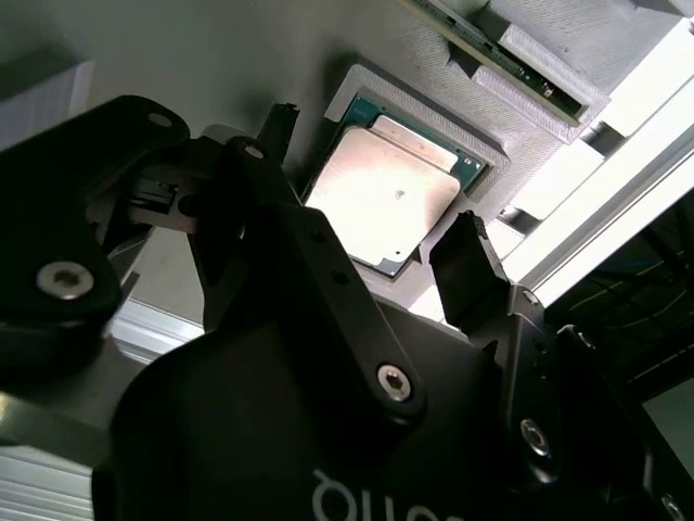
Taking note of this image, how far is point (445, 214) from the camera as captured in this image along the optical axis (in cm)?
15.1

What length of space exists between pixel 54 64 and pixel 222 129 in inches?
2.12

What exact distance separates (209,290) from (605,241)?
15.5 centimetres

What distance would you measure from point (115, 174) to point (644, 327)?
1637mm

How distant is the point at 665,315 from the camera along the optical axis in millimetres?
1325

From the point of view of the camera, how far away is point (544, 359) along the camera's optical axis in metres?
0.098

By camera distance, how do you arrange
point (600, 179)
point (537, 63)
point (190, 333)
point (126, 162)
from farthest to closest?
1. point (190, 333)
2. point (600, 179)
3. point (537, 63)
4. point (126, 162)

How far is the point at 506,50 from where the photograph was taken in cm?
10.8

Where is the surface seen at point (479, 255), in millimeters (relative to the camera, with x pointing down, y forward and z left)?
(-1, 135, -42)

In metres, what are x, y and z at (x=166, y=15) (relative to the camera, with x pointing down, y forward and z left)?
(-0.069, 0.121, 0.051)

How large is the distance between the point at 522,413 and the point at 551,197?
110mm

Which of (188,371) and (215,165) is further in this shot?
(215,165)

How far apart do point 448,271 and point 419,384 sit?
0.080 meters

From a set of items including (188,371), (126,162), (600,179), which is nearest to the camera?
(188,371)

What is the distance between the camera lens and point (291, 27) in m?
0.122

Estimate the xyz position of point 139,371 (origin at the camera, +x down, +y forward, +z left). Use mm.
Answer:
(17, 65, 31)

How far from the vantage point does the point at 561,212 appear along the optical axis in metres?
0.167

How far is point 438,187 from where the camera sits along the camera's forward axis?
0.452 ft

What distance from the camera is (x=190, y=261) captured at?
176 mm

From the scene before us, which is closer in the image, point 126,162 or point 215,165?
point 126,162

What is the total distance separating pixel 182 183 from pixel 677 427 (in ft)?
4.284

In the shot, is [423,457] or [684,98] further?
[684,98]

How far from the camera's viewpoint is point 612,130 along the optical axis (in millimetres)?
147
